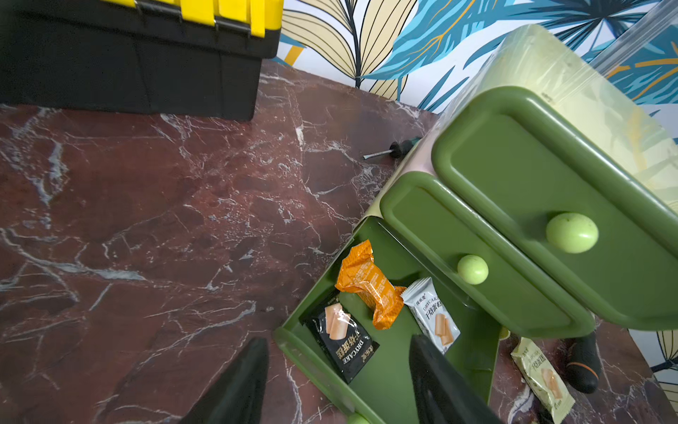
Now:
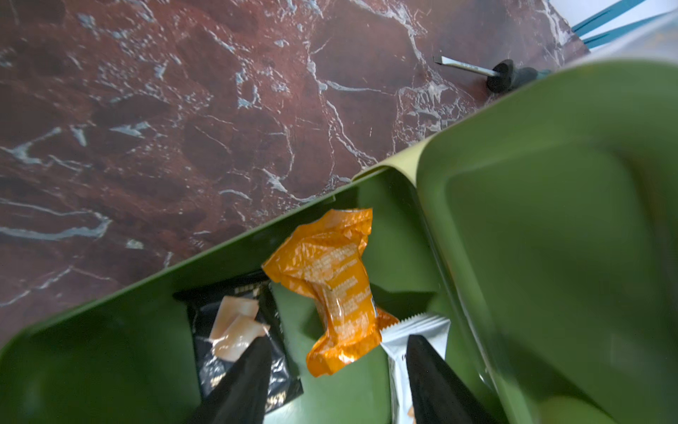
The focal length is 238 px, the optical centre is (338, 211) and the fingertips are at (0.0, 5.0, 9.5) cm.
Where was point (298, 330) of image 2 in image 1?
[363, 317]
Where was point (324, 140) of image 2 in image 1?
[328, 220]
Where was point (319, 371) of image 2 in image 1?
[381, 327]
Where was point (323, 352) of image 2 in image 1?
[379, 320]
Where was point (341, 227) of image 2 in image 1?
[359, 254]
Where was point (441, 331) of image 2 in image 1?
[429, 282]
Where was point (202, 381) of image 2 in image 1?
[332, 355]
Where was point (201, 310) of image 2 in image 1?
[318, 318]
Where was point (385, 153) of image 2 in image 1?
[359, 212]
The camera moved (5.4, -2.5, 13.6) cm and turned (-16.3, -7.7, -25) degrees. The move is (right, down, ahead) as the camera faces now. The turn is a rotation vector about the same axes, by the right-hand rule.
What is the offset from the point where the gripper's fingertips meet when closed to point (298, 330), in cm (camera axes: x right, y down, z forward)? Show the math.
In image 1: (363, 317)
Lens distortion: small
Without the rotation = (363, 317) rotated by (16.3, 7.7, 25) degrees = (361, 253)
Disparity in y = 253 − 330 = -77 px
Pixels from centre = 253 − 211 = 42 px
Depth = (focal length × move down − pixels from centre × move ahead) ÷ disparity = (238 × (-2.5) − 42 × 13.6) ÷ (-77) = (-595 − 571.2) ÷ (-77) = -1166.2 ÷ (-77) = 15.1 cm
Right of the camera ≈ -2.5 cm
Down from the camera ≈ 7.2 cm
Offset = (right, down, depth) − fingertips = (-2.5, 7.2, 15.1) − (0.0, 5.0, 9.5) = (-2.5, 2.2, 5.6) cm
Between the fingers? no
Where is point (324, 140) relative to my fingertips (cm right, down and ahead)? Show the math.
In image 1: (328, 220)
Lens distortion: small
Without the rotation = (328, 220) rotated by (16.3, 7.7, 25) degrees = (371, 155)
Disparity in x = 371 − 324 = 47 px
Pixels from centre = 371 − 338 = 33 px
Depth = (focal length × move right − pixels from centre × move ahead) ÷ disparity = (238 × 5.4 − 33 × 13.6) ÷ 47 = (1285.2 − 448.8) ÷ 47 = 836.4 ÷ 47 = 17.8 cm
Right of the camera ≈ -1.0 cm
Down from the camera ≈ -5.0 cm
Offset = (right, down, depth) − fingertips = (-1.0, -5.0, 17.8) − (0.0, 5.0, 9.5) = (-1.0, -10.0, 8.3) cm
Between the fingers? no
